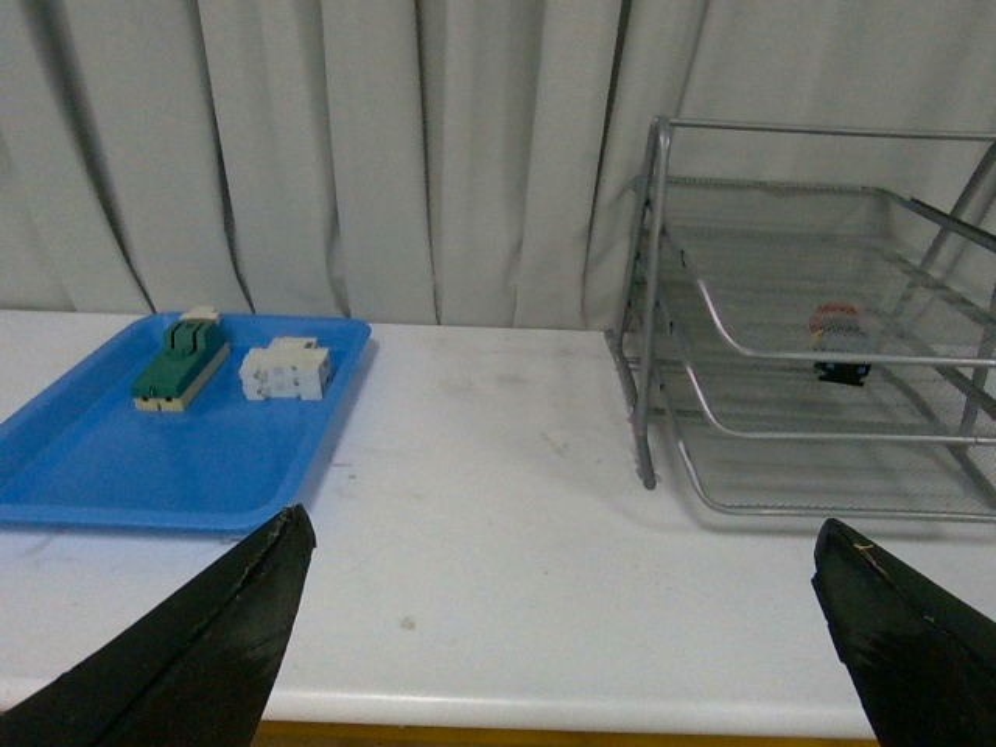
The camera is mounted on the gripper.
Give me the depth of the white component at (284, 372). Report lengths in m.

0.593 m

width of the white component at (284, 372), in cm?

8.5 cm

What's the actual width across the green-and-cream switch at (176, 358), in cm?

5.8 cm

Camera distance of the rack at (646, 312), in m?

0.517 m

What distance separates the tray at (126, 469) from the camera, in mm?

513 mm

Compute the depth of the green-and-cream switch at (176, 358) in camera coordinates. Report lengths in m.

0.616 m

